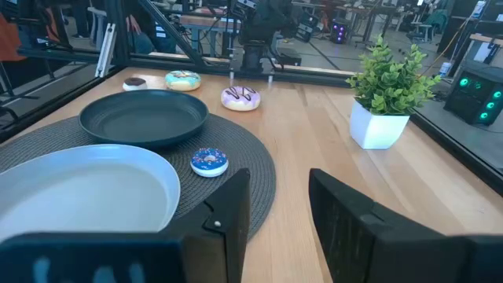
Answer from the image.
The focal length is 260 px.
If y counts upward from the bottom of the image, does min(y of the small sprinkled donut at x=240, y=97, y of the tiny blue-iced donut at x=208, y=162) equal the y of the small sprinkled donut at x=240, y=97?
no

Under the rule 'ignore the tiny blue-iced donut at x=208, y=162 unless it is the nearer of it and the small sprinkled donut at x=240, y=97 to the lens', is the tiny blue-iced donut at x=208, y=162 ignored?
no

